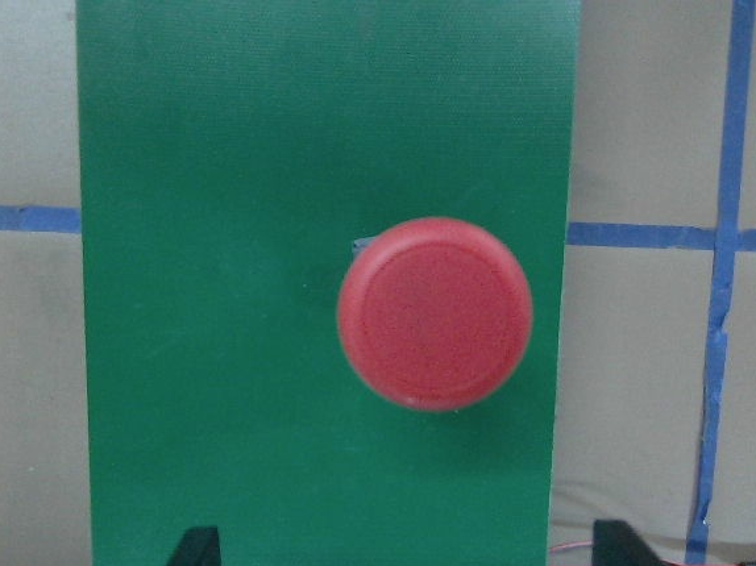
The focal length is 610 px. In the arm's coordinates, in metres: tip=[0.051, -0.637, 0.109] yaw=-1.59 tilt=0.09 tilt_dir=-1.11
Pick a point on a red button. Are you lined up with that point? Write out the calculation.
Red button: pixel (433, 315)
Where the gripper would land: (384, 485)
Gap right in the picture ≈ 0.008 m
Gap up in the picture ≈ 0.058 m
Picture right, in the arm's axes = (cos(yaw), sin(yaw)) = (cos(-1.59), sin(-1.59)) = (-0.019, -1.000)
Picture up, in the arm's axes = (-sin(yaw), cos(yaw)) = (1.000, -0.019)
Move = gap right × picture right + gap up × picture up = 0.008 × (-0.019, -1.000) + 0.058 × (1.000, -0.019) = (0.058, -0.009) m
Goal = tip + move = (0.051, -0.637) + (0.058, -0.009) = (0.109, -0.646) m
Distance to move = √(0.058² + (-0.009)²) = 0.059 m
Lined up (within 0.02 m)? 0.059 ≥ 0.02, so no
